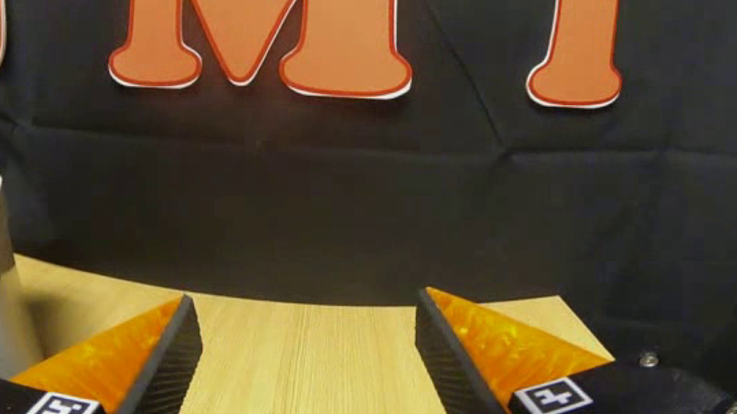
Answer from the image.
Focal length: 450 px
The 3D distance between the black cloth wall at pixel [289, 193] and the wooden desk at pixel [302, 411] comes to 13 inches.
Looking through the camera, the black cloth wall at pixel [289, 193] is about 24 inches away.
The z-distance from the camera to the point at [632, 222] is 29 inches.
